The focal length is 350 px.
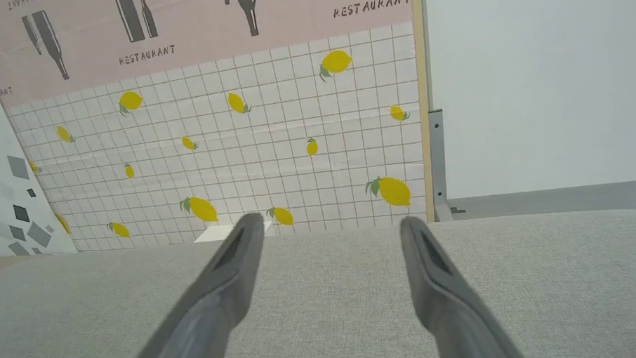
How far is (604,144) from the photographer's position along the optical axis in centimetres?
95.9

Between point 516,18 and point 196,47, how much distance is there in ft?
2.69

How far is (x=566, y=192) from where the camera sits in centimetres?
102.7

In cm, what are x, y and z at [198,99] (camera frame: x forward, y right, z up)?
(94.2, -32.1, 21.4)

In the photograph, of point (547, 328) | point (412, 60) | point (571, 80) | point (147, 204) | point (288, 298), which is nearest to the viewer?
point (547, 328)

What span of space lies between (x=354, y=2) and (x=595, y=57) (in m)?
0.65

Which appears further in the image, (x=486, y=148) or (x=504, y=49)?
(x=486, y=148)

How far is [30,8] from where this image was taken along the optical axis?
0.92 meters

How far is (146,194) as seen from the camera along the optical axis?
1.09 m

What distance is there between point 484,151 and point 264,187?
65.5 cm

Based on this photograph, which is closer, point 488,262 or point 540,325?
point 540,325

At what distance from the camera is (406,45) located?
0.80 meters

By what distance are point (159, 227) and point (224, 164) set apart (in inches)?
13.93

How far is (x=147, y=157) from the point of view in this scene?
1038 mm

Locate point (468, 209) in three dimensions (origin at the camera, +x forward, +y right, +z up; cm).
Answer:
(109.6, 47.9, -9.7)

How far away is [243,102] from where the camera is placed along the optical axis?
3.027 feet

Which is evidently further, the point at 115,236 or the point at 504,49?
the point at 115,236

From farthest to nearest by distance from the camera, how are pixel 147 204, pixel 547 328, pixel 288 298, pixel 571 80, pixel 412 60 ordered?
1. pixel 147 204
2. pixel 571 80
3. pixel 412 60
4. pixel 288 298
5. pixel 547 328

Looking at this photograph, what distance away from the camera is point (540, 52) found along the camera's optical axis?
908mm

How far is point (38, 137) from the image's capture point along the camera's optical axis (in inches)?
42.56

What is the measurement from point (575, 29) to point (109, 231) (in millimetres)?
1516

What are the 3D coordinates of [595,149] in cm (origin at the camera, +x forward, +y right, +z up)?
(96.7, 78.7, 8.5)

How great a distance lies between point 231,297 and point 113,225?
129.0 cm
